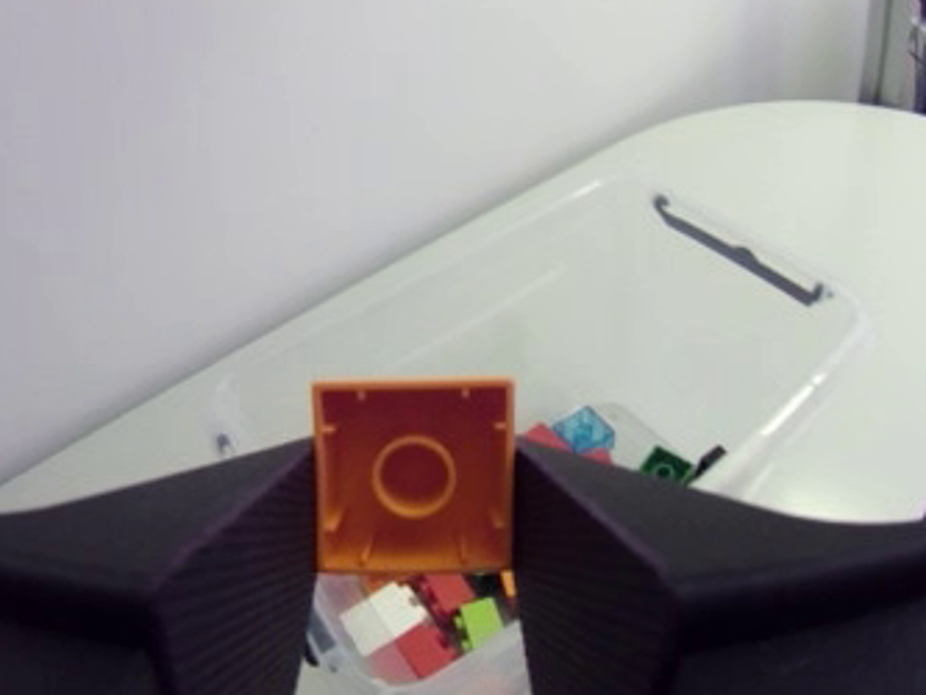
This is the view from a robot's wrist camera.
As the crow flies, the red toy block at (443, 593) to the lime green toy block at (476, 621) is twenty-six millimetres.
